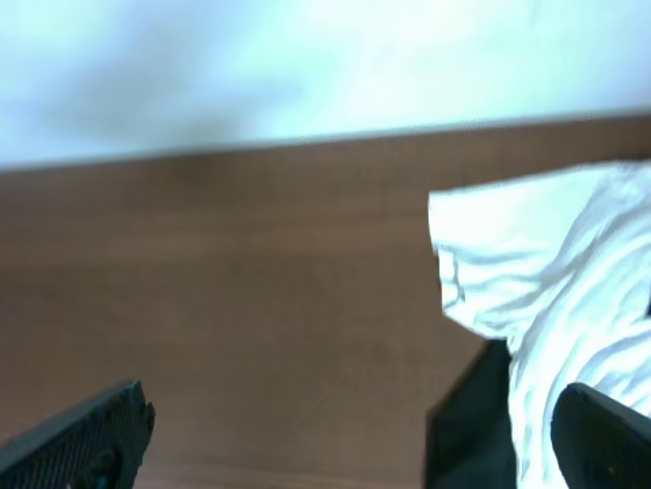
**I need the distance from the fingertips to the white T-shirt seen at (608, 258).**
approx. 433mm

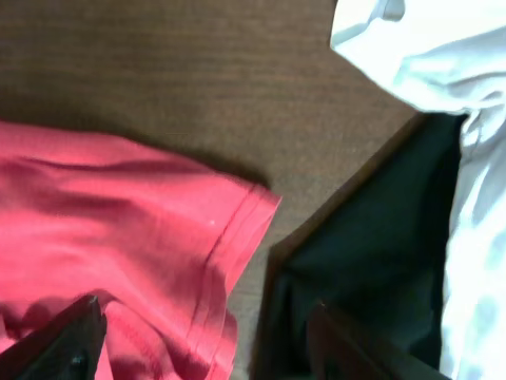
**I need the distance from the fingertips to the red T-shirt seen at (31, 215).**
approx. 117mm

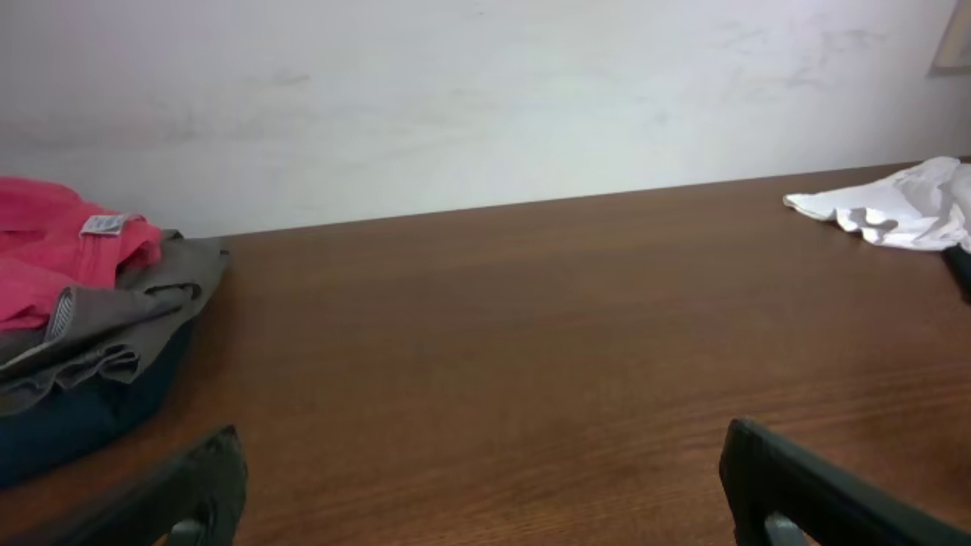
**I need the distance from the fingertips to the white care label.**
approx. 412mm

